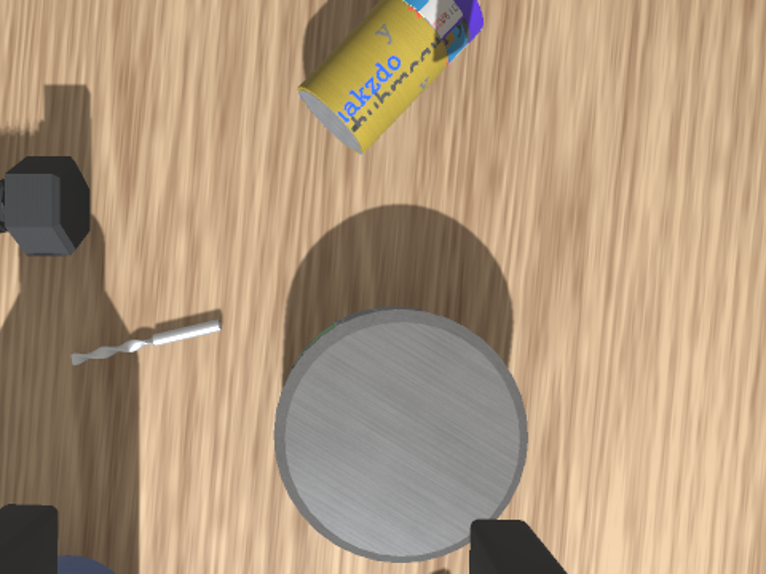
- How much more forward travel do the fingers need to be level with the battery?
- ~0.099 meters.
- Could you work out how far sideways the hand must move to line up with the can near [399, 434]?
- Right by 0.036 meters.
- How far is point [414, 514] laterally from where the fingertips are?
- Right by 0.040 meters.
- For alignment with the battery, how should the TCP move sideways and vertically in the tool frame?
- Right by 0.031 meters, up by 0.121 meters.
- Distance between end-effector fingertips and the drill bit?
- ~0.140 meters.
- The bolt near [27, 206]: lateral and vertical shift needed to align the TCP?
- Left by 0.089 meters, up by 0.075 meters.
- What's the sideways correction so the jaws line up with point [524, 416]?
- Right by 0.077 meters.
